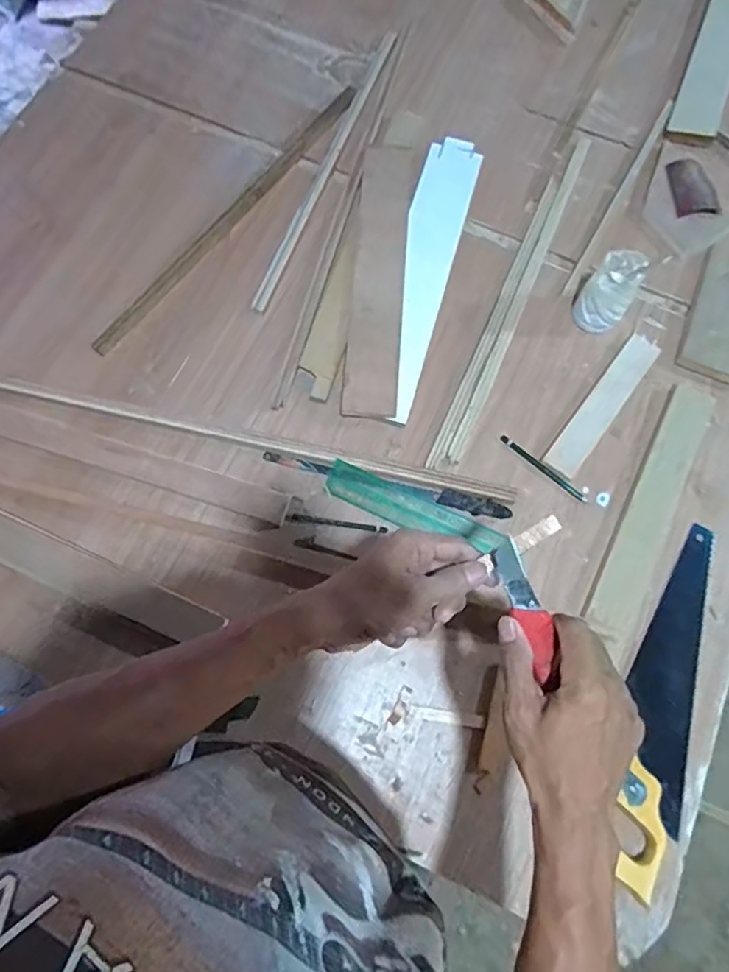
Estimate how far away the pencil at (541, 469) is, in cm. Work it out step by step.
Opposite edges: (501, 436), (586, 501)
True size across the line of sight ≈ 13.7 cm
Size in pixels = √((586 − 501)² + (501 − 436)²) = 107 px
Focal length ≈ 590 px
Depth = focal length × true size ÷ size in pixels = 590 × 13.7 ÷ 107 = 75.5 cm
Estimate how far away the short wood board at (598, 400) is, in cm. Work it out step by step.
Opposite edges: (649, 340), (557, 470)
True size across the line of sight ≈ 20.8 cm
Size in pixels = √((649 − 557)² + (470 − 340)²) = 159 px
Depth = focal length × true size ÷ size in pixels = 590 × 20.8 ÷ 159 = 77.2 cm
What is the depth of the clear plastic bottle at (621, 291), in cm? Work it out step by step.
Opposite edges: (642, 253), (578, 329)
True size across the line of sight ≈ 13.0 cm
Size in pixels = √((642 − 578)² + (329 − 253)²) = 99 px
Depth = focal length × true size ÷ size in pixels = 590 × 13.0 ÷ 99 = 77.5 cm
